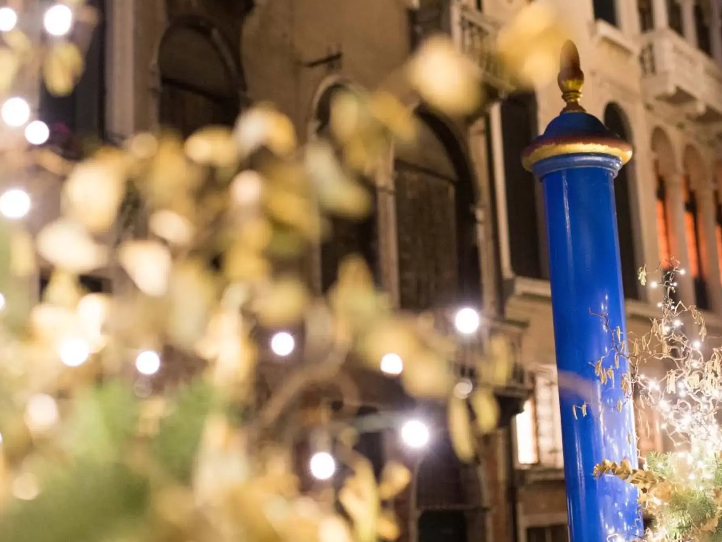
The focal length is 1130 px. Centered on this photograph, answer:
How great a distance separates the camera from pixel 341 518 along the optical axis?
855 centimetres

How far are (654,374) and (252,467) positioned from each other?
927 cm

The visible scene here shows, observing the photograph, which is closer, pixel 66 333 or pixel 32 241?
pixel 66 333

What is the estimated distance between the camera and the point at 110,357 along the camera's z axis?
20.0ft

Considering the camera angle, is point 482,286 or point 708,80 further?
point 708,80

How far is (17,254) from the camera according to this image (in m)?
1.36

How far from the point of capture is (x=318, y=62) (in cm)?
949

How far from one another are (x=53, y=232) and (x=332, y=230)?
2877 millimetres

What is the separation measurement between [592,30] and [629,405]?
34.5 ft

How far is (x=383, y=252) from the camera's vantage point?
980cm

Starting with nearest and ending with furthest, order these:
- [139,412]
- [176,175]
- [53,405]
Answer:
1. [139,412]
2. [53,405]
3. [176,175]

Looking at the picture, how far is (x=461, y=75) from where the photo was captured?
35.7ft

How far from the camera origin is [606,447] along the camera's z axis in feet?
11.5

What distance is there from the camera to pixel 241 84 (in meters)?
8.78

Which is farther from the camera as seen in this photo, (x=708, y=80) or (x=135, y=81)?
(x=708, y=80)

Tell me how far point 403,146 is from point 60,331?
22.3ft

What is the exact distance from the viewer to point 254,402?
319 inches

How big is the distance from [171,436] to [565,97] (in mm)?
2846

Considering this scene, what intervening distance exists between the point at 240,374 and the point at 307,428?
2113 mm

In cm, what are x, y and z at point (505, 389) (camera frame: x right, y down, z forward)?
(132, 109, 1035)

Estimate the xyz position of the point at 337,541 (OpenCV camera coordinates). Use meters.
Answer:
(-0.05, 0.57, 2.41)

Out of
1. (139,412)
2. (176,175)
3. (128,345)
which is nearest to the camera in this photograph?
(139,412)

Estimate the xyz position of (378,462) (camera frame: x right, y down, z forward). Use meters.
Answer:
(0.15, 1.61, 9.58)
